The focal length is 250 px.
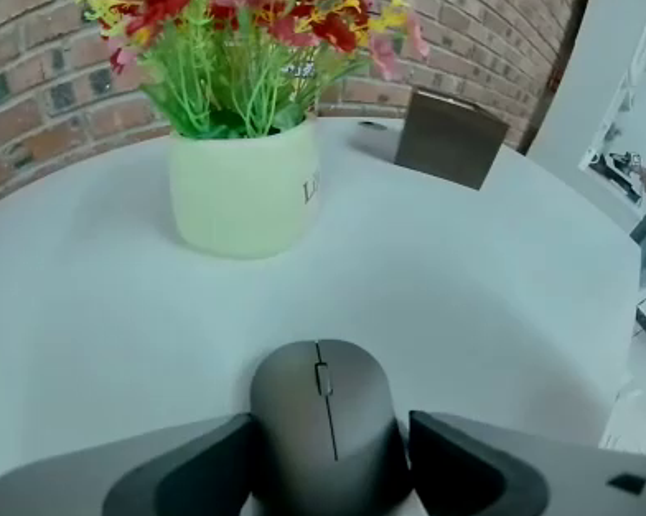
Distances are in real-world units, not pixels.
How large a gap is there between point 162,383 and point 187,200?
109 millimetres

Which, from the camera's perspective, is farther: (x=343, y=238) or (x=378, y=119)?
(x=378, y=119)

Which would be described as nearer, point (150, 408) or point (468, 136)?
point (150, 408)

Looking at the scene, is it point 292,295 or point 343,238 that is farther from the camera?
point 343,238

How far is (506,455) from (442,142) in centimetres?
33.9

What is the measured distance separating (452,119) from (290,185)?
0.808 ft

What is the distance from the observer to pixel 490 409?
0.338 feet

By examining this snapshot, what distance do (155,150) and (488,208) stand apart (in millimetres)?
467

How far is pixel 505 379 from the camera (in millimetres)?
116

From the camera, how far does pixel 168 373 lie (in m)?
0.11

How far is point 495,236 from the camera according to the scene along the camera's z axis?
231 millimetres

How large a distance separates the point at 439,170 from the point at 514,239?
138 millimetres

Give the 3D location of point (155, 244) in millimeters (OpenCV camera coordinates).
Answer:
(-130, -13, 176)

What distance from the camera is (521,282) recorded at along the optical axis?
183mm

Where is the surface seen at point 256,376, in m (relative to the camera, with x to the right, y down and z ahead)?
(-0.029, 0.049, 0.095)

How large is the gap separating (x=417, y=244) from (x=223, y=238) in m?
0.15

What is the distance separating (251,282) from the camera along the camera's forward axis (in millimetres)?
156

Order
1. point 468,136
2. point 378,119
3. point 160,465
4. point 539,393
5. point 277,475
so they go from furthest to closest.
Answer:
point 378,119
point 468,136
point 539,393
point 277,475
point 160,465

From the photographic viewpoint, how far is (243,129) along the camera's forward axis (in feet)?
0.44

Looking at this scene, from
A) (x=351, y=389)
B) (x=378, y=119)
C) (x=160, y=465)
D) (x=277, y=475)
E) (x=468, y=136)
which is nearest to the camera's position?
(x=160, y=465)

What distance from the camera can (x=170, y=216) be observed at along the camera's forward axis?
20.5cm

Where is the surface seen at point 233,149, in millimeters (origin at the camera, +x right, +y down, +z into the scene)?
(-49, -60, 130)

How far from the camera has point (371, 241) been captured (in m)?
0.20
